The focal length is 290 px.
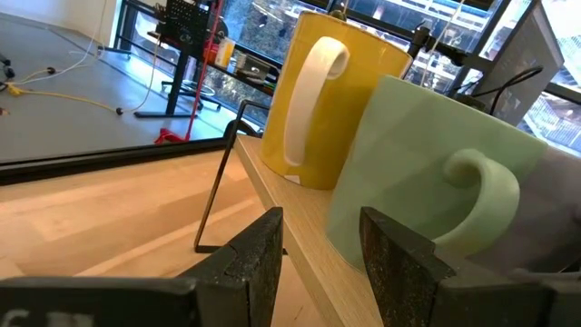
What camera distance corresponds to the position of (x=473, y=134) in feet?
0.40

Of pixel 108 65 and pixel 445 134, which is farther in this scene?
pixel 108 65

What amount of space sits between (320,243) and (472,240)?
87mm

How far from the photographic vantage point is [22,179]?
32.2cm

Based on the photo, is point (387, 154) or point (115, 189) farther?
point (115, 189)

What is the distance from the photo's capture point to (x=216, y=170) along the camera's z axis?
534mm

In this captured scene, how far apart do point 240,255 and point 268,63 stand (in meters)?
2.78

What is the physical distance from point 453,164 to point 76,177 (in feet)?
1.35

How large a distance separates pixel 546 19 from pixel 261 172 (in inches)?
48.66

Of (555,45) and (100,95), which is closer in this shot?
(555,45)

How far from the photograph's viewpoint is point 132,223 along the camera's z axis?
0.33m

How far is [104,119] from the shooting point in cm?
260.5

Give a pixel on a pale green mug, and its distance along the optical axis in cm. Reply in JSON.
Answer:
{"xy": [427, 182], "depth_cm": 13.3}

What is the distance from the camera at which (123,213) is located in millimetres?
343

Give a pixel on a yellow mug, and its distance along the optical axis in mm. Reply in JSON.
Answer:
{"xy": [331, 100], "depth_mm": 202}

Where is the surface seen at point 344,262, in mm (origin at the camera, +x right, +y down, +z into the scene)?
(30, 55, 170)

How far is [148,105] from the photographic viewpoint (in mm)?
3199

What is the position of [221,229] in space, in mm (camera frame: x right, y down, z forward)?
(-97, 85, 395)

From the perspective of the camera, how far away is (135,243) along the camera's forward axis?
309mm
